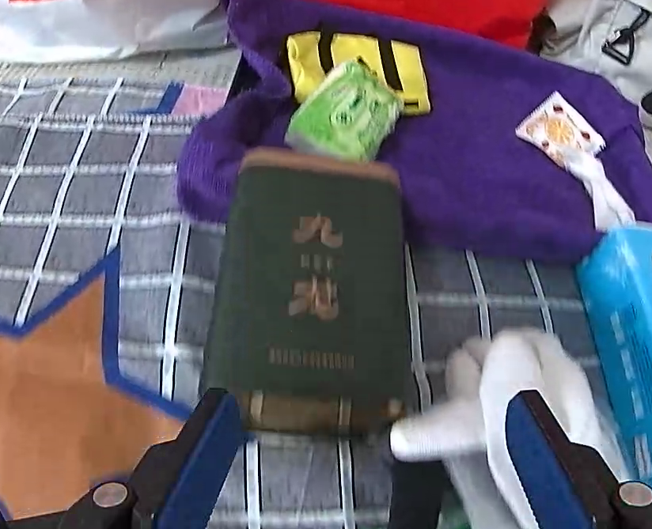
- please estimate depth for the dark green box located at (310, 293)
Use millimeters. Just the number.
= 188
- Work out how far the yellow pouch located at (353, 47) is from the camera's viewpoint. Use millimeters. Just the number.
= 346
- distance camera the green pack located at (346, 115)
Use millimeters. Just the number.
= 281
- how far between the dark green box located at (310, 293) and the green pack located at (346, 115)
Use millimeters. Just the number.
= 137
